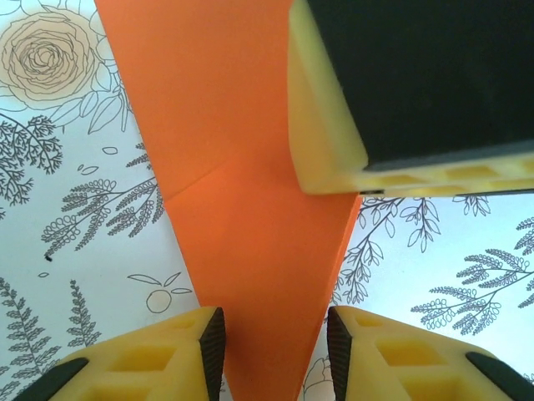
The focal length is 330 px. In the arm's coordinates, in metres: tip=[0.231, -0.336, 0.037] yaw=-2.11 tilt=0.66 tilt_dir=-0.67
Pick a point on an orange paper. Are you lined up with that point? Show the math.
Orange paper: at (242, 167)
Spot straight below the gripper: (271, 313)
Gap right in the image ≈ -0.009 m
Gap up in the image ≈ 0.050 m
Image right, in the arm's axes = (cos(yaw), sin(yaw)) = (cos(-2.11), sin(-2.11)) = (-0.513, -0.858)
Image up, in the arm's axes = (-sin(yaw), cos(yaw)) = (0.858, -0.513)
Move = gap right * image right + gap up * image up = -0.009 * (-0.513, -0.858) + 0.050 * (0.858, -0.513) = (0.048, -0.018) m
Goal = tip + move = (0.231, -0.336) + (0.048, -0.018) = (0.279, -0.354) m
Length of the move = sqrt(0.048^2 + (-0.018)^2) = 0.051 m
Lined up (within 0.02 m)? 0.051 >= 0.02, so no
